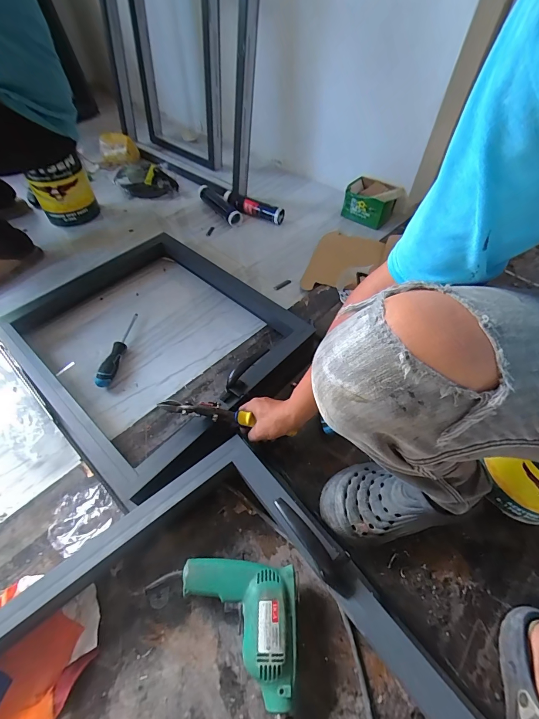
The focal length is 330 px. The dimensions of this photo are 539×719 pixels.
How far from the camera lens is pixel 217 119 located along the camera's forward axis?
1126 mm

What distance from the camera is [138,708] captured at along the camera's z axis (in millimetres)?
412

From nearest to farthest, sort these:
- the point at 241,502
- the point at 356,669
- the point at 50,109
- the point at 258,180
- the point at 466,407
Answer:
the point at 466,407 < the point at 356,669 < the point at 241,502 < the point at 50,109 < the point at 258,180

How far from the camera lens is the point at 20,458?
606 mm

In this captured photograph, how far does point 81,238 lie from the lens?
3.360 feet

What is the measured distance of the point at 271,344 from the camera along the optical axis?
748 mm

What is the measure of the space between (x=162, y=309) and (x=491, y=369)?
77.1 cm

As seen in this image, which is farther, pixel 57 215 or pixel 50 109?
pixel 57 215

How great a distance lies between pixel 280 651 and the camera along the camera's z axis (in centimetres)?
40.2

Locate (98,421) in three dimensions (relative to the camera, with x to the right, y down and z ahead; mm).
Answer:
(-341, 122, 655)

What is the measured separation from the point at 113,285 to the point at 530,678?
1044 millimetres

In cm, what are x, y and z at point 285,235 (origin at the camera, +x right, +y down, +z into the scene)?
(5.2, -39.2, 104.4)

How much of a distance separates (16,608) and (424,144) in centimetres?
231.3

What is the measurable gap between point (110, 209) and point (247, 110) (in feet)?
1.792

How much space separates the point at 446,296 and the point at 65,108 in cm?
105.3

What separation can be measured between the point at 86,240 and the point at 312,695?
1.170 m

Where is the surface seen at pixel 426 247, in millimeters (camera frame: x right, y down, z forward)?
(135, -96, 282)

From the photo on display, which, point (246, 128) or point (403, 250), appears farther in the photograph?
point (246, 128)

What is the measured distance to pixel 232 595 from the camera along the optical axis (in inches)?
17.68

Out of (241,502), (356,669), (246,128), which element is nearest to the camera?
(356,669)

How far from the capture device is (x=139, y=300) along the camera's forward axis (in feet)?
2.830

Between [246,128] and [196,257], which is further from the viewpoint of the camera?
[246,128]

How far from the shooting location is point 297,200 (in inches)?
45.17
